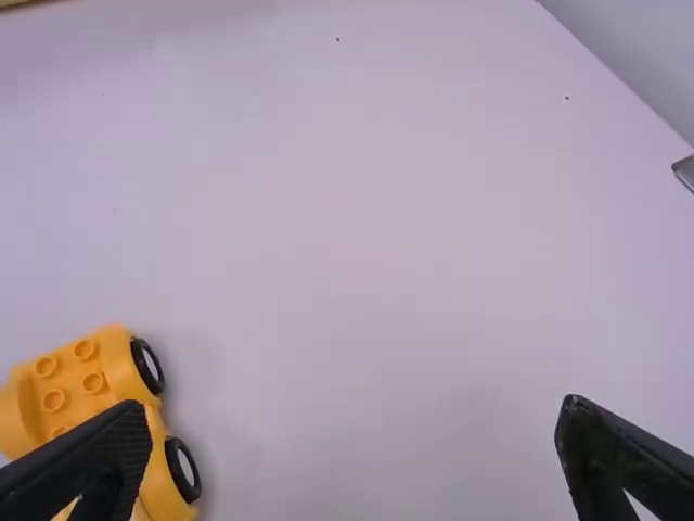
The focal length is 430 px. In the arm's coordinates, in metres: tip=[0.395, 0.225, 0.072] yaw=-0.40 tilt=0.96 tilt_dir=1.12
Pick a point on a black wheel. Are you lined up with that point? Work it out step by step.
Black wheel: at (179, 458)
Where the gripper would land if it went straight down: (337, 460)
Offset right in the image ≈ -0.066 m
Offset up in the image ≈ -0.001 m
Image right, in the arm's axes = (cos(yaw), sin(yaw)) = (cos(-0.40), sin(-0.40)) = (0.921, -0.389)
Image up, in the arm's axes = (-sin(yaw), cos(yaw)) = (0.389, 0.921)
Move = offset right * image right + offset up * image up = -0.066 * (0.921, -0.389) + (-0.001) * (0.389, 0.921) = (-0.061, 0.025) m
New position = tip + move = (0.395, 0.225) + (-0.061, 0.025) = (0.334, 0.250) m
Distance to move = sqrt((-0.061)^2 + 0.025^2) = 0.066 m
Lined up (within 0.02 m)? 0.066 >= 0.02, so no
